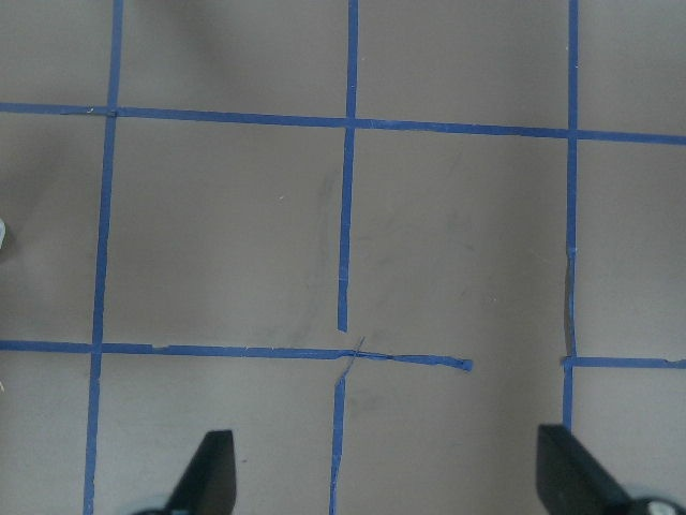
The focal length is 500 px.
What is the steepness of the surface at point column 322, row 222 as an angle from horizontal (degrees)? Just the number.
0
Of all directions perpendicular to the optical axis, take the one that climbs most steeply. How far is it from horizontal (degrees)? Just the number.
3
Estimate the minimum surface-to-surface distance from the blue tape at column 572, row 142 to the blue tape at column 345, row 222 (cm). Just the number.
22.4
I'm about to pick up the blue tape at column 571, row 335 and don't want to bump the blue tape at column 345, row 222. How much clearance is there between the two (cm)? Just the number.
22.7
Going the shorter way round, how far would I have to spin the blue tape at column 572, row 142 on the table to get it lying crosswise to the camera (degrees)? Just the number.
89
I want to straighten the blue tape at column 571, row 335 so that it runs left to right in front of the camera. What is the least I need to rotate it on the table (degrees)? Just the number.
89
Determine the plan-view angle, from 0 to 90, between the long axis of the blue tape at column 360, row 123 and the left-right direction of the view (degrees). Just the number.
2
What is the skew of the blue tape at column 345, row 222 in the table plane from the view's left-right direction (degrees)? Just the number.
88
